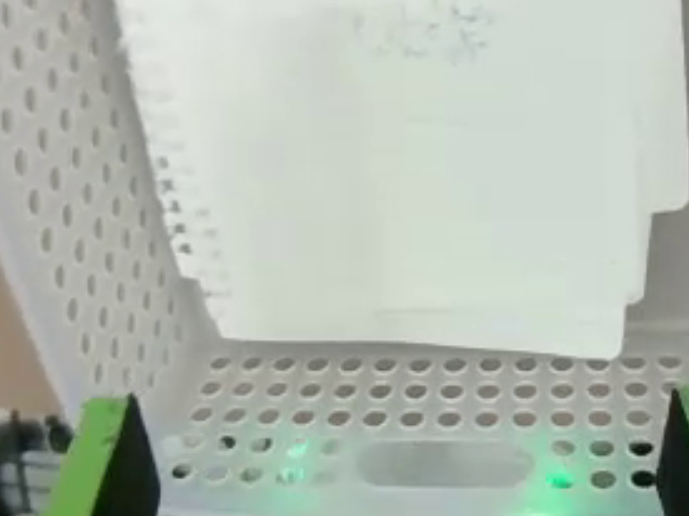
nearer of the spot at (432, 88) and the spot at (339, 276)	The spot at (432, 88)
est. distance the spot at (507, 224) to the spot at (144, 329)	120 millimetres
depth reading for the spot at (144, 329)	292 millimetres
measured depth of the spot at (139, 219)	291 millimetres
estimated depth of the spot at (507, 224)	273 millimetres
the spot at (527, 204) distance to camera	268 millimetres
